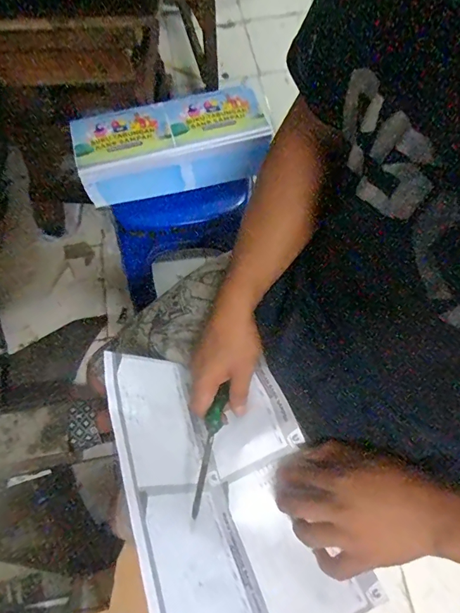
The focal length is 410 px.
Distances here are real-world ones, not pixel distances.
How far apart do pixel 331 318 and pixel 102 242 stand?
968 millimetres

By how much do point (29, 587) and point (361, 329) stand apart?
90.0cm

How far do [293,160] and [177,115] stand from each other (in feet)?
1.114

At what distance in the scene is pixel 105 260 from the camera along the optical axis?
1199mm

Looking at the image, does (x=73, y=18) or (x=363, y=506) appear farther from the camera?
(x=73, y=18)

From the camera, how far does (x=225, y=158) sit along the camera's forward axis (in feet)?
2.189

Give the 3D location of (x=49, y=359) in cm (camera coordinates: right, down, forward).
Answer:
(-47.1, 13.8, 106.7)

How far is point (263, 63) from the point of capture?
5.008 feet

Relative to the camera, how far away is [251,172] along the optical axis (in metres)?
0.697

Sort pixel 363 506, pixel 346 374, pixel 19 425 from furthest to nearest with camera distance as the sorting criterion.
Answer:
pixel 19 425, pixel 346 374, pixel 363 506

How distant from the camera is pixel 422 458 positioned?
0.348m

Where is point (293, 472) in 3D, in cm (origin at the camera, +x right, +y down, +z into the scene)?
(6.2, 16.4, 40.2)

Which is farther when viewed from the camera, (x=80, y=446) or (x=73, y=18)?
(x=80, y=446)

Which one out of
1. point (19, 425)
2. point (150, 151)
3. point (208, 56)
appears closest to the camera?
point (150, 151)

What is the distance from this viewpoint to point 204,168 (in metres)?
0.673

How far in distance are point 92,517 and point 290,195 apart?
0.878 meters

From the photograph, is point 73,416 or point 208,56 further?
point 208,56

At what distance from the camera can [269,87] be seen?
4.603 ft

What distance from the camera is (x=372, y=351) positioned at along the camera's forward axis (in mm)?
407

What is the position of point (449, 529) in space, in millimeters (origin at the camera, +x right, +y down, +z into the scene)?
(173, 176, 322)

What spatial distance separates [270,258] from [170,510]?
263 mm

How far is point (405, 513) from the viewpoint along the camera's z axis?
0.335m

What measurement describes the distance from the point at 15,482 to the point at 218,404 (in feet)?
2.463
